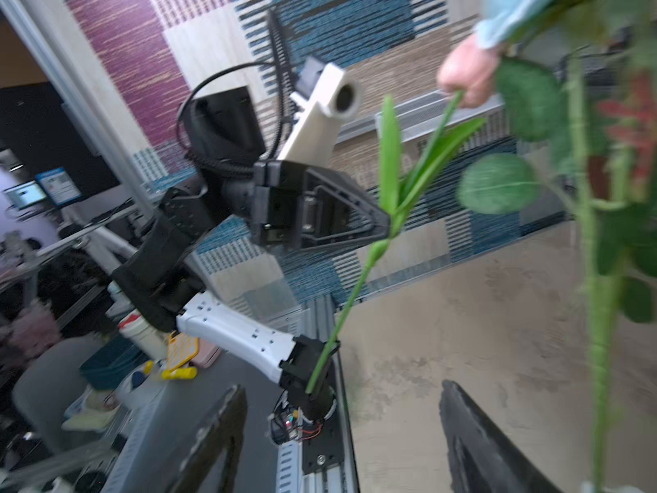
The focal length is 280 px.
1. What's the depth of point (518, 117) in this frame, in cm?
15.5 cm
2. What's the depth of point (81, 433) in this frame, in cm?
86.1 cm
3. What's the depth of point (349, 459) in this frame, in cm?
44.9 cm
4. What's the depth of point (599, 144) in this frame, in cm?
12.5 cm
